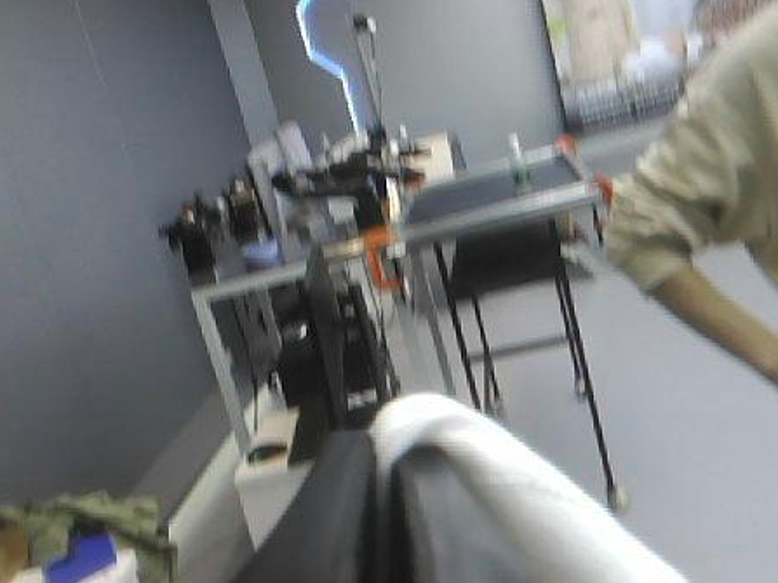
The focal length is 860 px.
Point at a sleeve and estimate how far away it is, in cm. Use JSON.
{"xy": [690, 199], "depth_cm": 116.3}
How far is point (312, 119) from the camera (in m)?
6.517
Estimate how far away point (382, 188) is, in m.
3.343
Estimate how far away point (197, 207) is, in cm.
330.6
